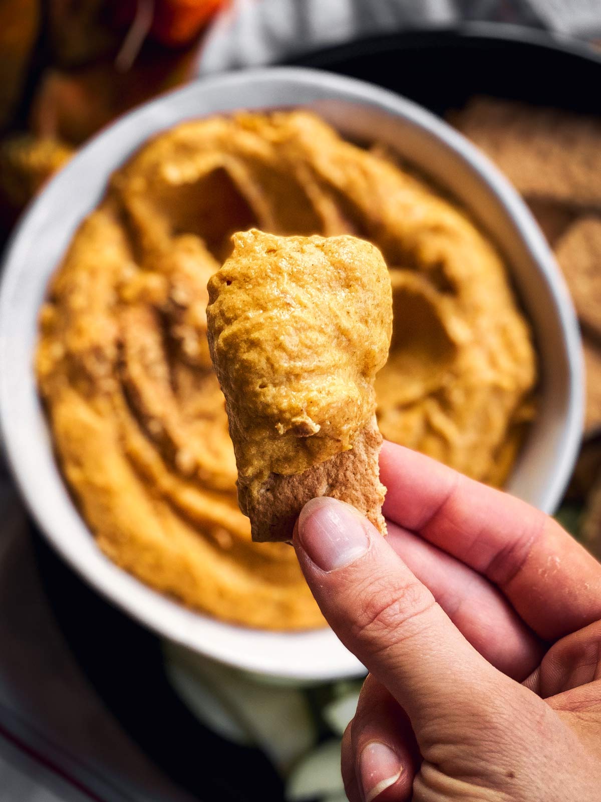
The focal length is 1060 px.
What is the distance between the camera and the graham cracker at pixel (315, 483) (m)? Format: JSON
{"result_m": 0.237}
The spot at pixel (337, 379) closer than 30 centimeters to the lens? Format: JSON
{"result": true}
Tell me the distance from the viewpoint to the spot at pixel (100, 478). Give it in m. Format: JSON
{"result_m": 0.347}
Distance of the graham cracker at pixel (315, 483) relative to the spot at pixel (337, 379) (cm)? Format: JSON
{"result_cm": 2.7}
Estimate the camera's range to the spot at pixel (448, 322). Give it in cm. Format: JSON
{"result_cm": 34.9}
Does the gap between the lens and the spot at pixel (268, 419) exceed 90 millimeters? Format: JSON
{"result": true}
